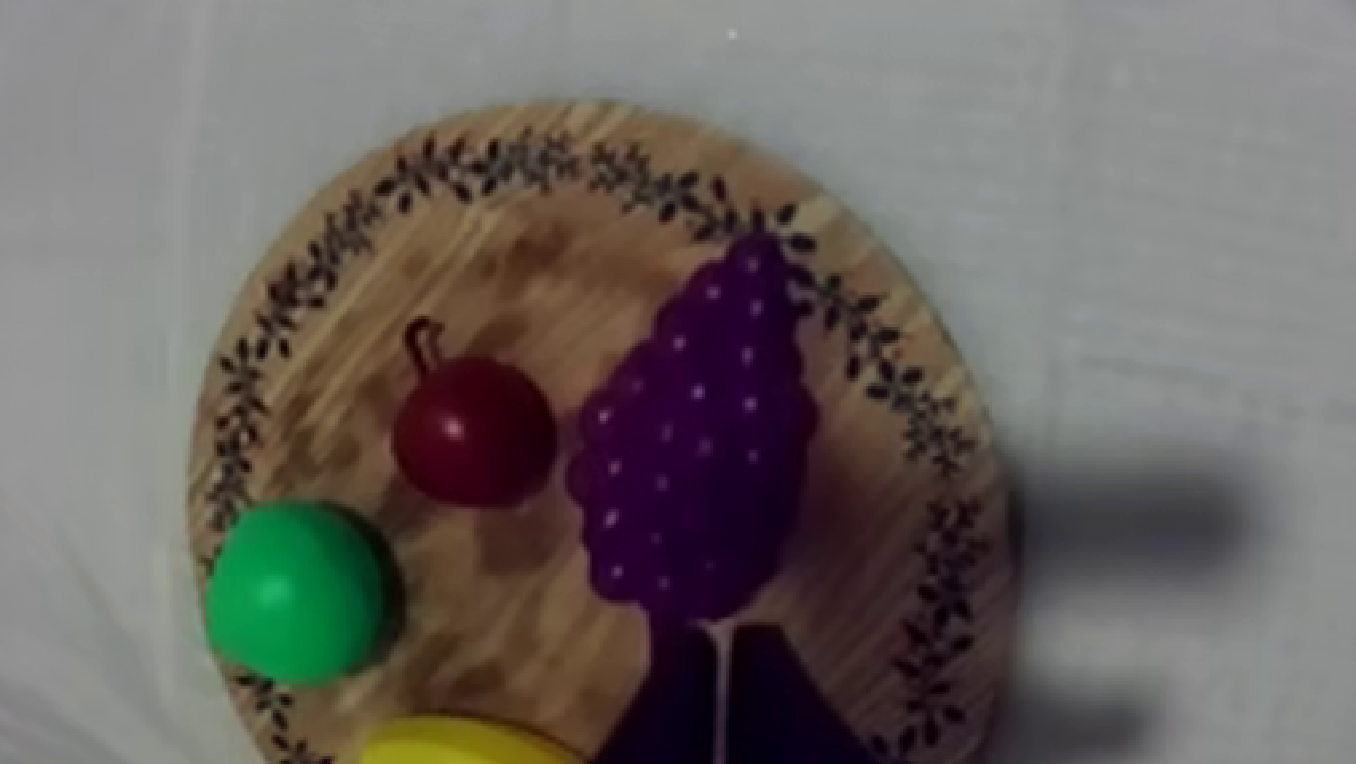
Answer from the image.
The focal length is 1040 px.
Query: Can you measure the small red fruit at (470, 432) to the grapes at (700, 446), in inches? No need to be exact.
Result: 3
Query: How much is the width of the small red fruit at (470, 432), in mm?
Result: 57
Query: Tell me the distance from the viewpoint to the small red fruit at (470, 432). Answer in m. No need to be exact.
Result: 0.33
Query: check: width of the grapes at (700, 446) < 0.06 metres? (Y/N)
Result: N
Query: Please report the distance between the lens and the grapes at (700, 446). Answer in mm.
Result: 295
